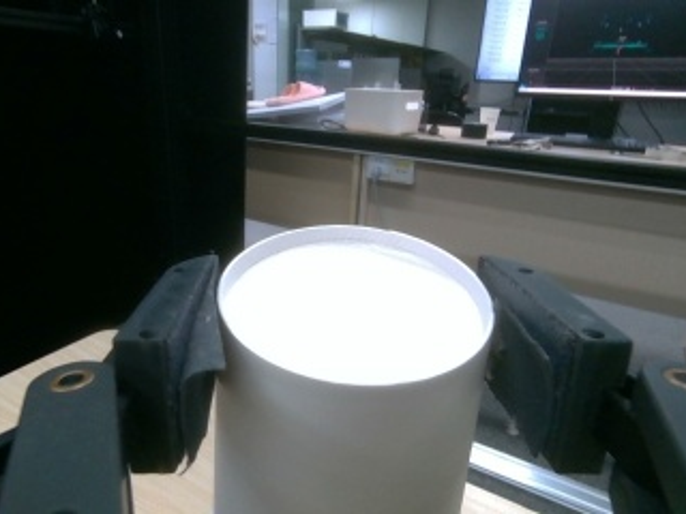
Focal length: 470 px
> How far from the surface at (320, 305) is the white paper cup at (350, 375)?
0.02 m
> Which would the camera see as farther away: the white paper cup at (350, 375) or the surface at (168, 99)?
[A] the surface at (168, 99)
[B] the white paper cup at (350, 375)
A
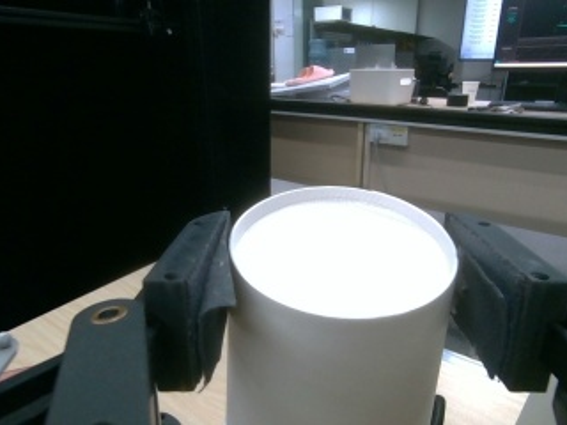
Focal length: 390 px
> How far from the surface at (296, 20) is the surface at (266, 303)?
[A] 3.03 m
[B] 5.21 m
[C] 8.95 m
B
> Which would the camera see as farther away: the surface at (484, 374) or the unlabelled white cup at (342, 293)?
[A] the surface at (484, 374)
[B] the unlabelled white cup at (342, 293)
A
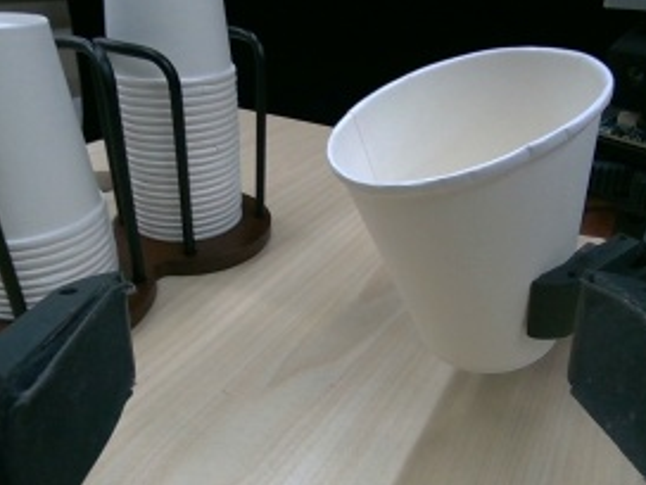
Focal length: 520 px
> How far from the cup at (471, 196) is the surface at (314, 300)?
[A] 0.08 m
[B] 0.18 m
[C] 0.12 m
B
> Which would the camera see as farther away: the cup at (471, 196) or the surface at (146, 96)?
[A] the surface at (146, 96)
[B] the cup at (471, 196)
A
